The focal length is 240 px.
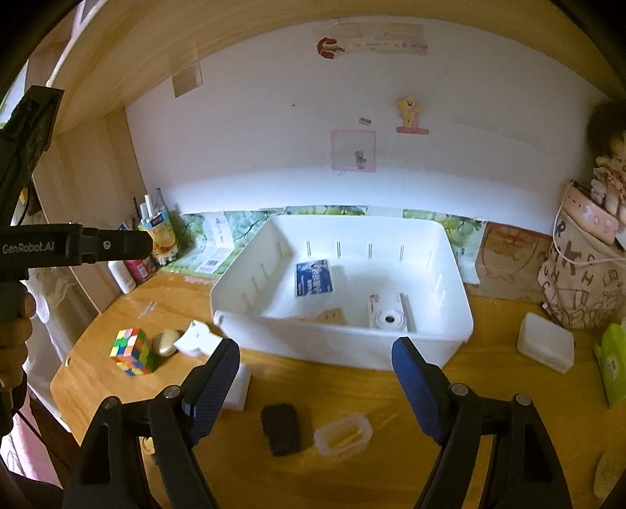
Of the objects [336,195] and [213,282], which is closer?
[336,195]

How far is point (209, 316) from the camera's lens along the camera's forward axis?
380 millimetres

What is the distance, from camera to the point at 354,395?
25.4 cm

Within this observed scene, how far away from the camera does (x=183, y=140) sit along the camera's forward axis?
15.70 inches

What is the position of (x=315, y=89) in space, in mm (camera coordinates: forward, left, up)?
(291, 3, 289)

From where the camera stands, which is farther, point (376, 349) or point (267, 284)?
point (267, 284)

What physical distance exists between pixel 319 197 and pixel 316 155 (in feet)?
0.252

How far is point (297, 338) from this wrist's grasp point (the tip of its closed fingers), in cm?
13.4

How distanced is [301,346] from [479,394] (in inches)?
9.02

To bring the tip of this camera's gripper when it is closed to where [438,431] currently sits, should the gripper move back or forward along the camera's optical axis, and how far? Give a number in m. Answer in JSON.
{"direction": "back", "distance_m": 0.070}

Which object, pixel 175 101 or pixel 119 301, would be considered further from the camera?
pixel 119 301

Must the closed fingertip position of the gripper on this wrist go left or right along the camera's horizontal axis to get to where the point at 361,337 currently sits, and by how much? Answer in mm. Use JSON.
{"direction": "right", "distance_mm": 42}

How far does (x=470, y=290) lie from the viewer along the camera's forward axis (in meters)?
0.351

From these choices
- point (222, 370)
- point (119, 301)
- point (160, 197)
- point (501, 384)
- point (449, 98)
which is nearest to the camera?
point (222, 370)

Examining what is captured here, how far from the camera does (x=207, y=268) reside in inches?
19.59

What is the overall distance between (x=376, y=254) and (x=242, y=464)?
39.3cm

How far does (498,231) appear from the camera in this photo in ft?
1.112

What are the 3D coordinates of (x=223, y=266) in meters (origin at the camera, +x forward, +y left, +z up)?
(0.493, 0.201, 0.022)

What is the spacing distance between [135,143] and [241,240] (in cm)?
41.2

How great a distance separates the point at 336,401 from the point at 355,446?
0.290 feet

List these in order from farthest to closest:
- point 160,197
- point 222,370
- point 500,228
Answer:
point 160,197
point 500,228
point 222,370

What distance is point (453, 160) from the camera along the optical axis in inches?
11.81

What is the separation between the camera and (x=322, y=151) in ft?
1.175

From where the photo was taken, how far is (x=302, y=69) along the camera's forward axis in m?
0.272

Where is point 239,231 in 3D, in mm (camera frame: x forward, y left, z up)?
(512, 172, 102)

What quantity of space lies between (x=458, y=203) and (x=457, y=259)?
11.1 cm

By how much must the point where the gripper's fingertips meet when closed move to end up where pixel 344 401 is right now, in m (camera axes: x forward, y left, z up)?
(0.120, -0.031, -0.106)
